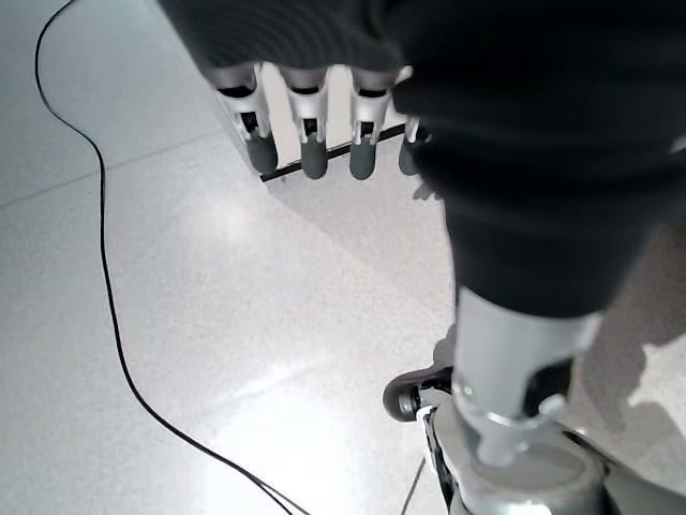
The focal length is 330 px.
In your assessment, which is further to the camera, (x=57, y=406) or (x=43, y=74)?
(x=43, y=74)

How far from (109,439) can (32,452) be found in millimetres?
141

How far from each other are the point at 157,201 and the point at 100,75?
1.282 feet

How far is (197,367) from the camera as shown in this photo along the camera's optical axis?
1.860ft

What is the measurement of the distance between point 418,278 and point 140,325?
50.4 centimetres

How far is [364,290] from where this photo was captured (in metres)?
0.573

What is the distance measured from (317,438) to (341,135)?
0.528 metres

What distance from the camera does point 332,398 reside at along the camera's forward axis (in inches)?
20.82

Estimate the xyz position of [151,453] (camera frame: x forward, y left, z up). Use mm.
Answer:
(539, 303, -274)

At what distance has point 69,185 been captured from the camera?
70.4 centimetres

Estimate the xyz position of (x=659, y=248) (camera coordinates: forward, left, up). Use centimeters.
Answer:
(54.3, -52.3, 5.8)

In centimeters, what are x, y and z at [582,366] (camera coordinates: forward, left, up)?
(50.3, -36.8, -12.4)

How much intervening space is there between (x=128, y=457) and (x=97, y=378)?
0.148 m

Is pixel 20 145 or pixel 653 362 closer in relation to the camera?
pixel 653 362

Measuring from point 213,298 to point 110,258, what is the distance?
0.766ft

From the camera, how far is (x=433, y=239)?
58.7 cm

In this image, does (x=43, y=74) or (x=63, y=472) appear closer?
(x=63, y=472)

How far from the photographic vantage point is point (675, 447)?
0.459 meters

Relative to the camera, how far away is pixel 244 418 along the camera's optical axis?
53.5 cm

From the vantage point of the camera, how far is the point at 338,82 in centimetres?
51.1

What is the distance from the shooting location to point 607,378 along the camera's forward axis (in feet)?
1.621
